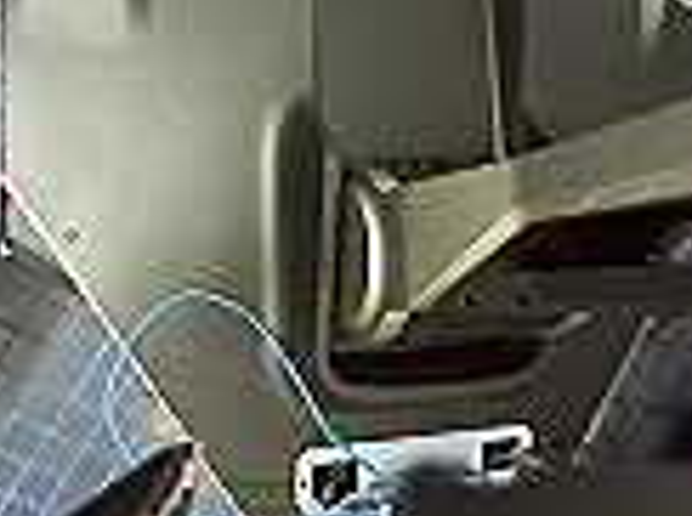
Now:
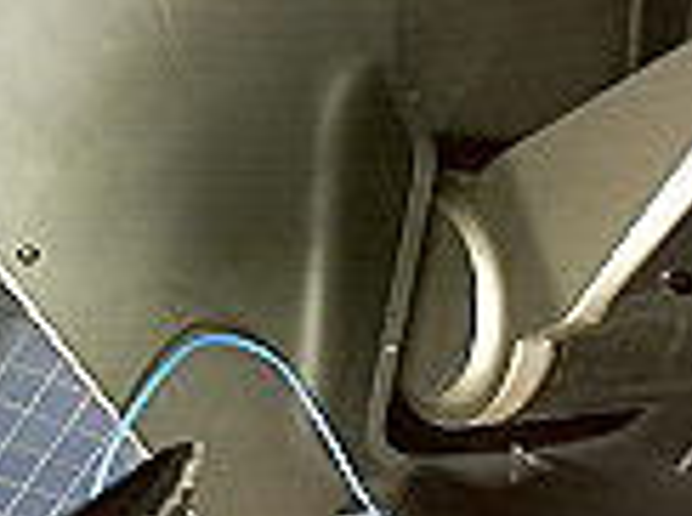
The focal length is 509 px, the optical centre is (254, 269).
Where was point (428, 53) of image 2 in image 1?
[343, 99]
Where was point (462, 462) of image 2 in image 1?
[393, 389]
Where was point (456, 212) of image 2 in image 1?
[354, 189]
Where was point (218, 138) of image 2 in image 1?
[197, 155]
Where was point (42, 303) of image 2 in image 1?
[82, 270]
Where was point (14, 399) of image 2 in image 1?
[38, 416]
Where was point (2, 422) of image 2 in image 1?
[27, 438]
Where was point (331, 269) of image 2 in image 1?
[280, 242]
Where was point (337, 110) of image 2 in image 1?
[276, 133]
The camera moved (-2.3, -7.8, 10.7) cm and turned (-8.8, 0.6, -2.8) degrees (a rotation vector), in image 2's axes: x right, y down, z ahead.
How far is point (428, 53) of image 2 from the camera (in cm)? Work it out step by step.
Match in image 1: (343, 99)
Lens distortion: small
With the camera's turn undone = (343, 99) rotated by (8.8, -0.6, 2.8) degrees = (354, 12)
Shift in x = 354 - 428 = -74 px
Pixels from centre = 354 - 254 = 100 px
Depth = (focal length * move right - pixels from centre * move ahead) / shift = (509 * (-2.3) - 100 * 10.7) / (-74) = (-1170.7 - 1070) / (-74) = -2240.7 / (-74) = 30.3 cm
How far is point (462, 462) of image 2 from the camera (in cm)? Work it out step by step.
Match in image 1: (393, 389)
Lens distortion: small
With the camera's turn undone = (393, 389) rotated by (8.8, -0.6, 2.8) degrees = (380, 315)
Shift in y = 315 - 462 = -147 px
Pixels from centre = 315 - 269 = 46 px
Depth = (focal length * move down - pixels from centre * move ahead) / shift = (509 * (-7.8) - 46 * 10.7) / (-147) = (-3970.2 - 492.2) / (-147) = -4462.4 / (-147) = 30.4 cm
